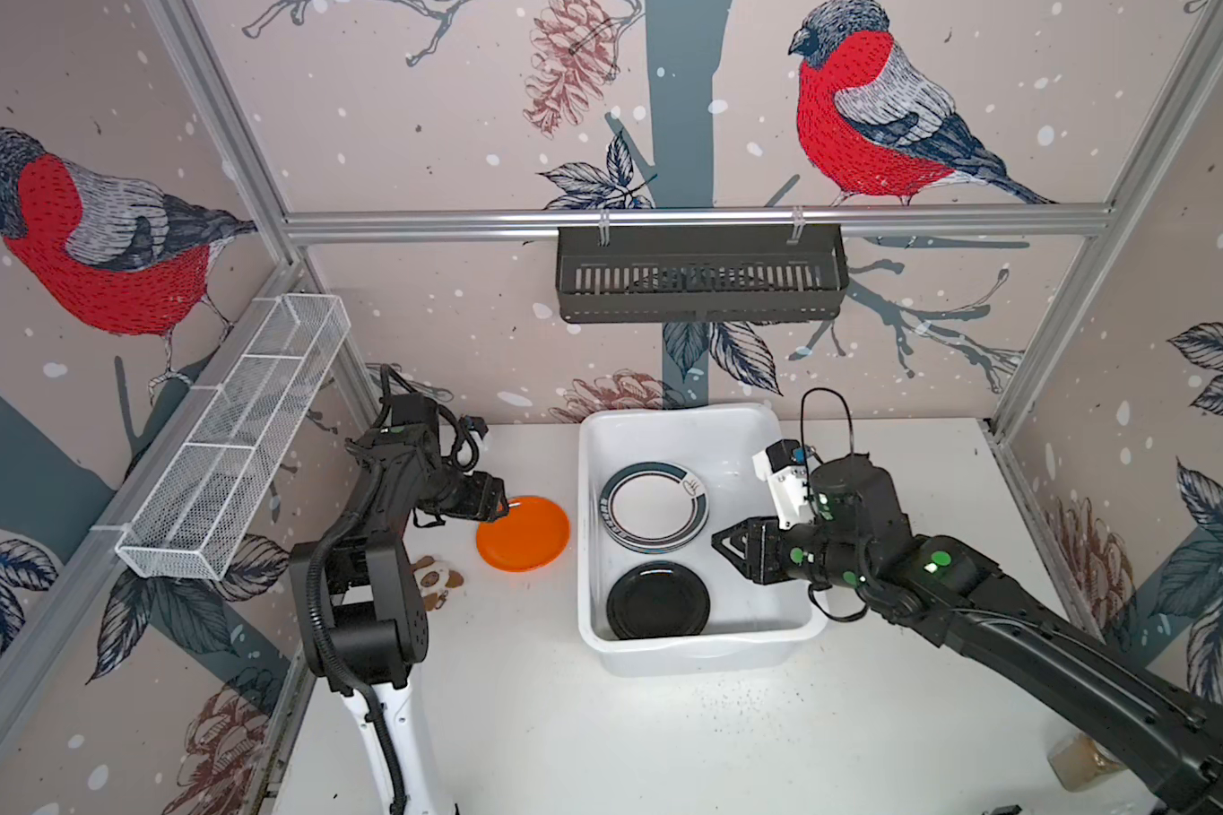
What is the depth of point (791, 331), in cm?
112.8
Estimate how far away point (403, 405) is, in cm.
83.3
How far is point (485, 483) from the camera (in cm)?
90.7
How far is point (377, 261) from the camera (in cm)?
101.7
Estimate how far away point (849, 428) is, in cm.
53.7
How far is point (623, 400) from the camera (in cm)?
123.3
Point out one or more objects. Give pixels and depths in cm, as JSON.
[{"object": "white wire mesh shelf", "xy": [290, 339], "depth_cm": 92.6}]
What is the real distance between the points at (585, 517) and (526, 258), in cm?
42.4
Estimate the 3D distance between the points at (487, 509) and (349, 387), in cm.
45.5
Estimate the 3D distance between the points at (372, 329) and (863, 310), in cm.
83.2
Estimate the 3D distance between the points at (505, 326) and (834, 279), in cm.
54.5
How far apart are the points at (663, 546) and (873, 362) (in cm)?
52.7
